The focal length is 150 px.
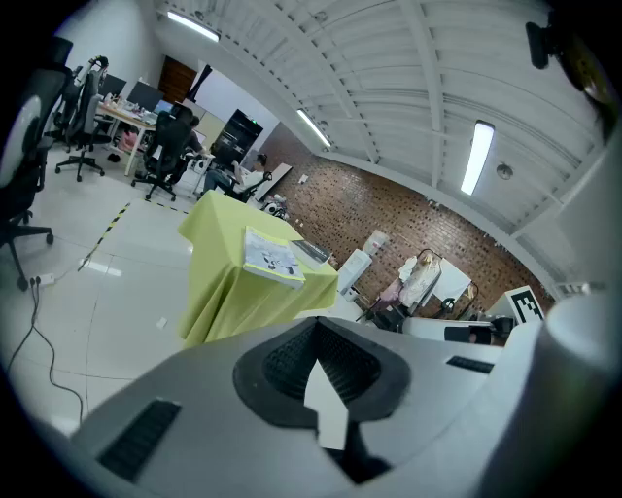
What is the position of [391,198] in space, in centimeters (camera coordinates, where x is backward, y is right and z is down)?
(-276.9, 159.0, -98.1)

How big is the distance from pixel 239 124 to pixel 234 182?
696.4cm

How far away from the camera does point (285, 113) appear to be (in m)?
3.064

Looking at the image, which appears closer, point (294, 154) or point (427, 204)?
point (427, 204)

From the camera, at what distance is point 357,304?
261.6 cm

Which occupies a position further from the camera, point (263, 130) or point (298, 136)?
point (263, 130)

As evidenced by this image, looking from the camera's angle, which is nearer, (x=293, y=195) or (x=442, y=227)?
(x=442, y=227)

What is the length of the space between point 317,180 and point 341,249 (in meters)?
2.281

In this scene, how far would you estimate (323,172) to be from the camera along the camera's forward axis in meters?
4.055

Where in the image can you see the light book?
[273, 258]

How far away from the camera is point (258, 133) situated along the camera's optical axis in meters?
6.587

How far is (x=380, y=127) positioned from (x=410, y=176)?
3.860ft

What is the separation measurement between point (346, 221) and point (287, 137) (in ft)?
18.790

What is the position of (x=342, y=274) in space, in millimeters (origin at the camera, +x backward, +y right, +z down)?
(-2604, 512, 517)

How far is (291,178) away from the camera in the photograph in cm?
481.6

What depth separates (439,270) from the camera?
1.571 m

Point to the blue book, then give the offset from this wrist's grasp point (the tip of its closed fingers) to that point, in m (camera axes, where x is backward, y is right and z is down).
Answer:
[311,252], offset (-0.605, -0.022, -0.023)

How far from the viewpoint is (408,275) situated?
1903 millimetres

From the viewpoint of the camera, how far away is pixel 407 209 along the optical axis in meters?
2.528
